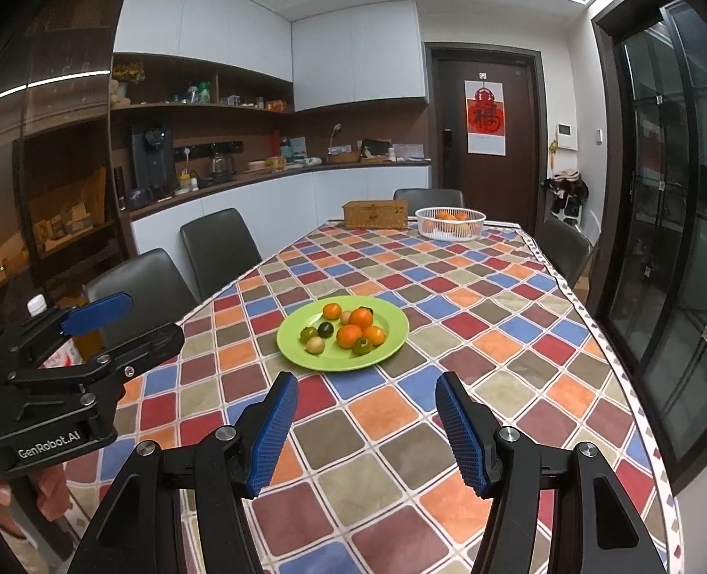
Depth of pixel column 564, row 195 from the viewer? 162 cm
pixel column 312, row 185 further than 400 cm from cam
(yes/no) No
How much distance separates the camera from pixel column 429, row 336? 47 cm
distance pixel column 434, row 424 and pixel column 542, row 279 53 cm
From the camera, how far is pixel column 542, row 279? 62 cm
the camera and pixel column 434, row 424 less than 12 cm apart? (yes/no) No
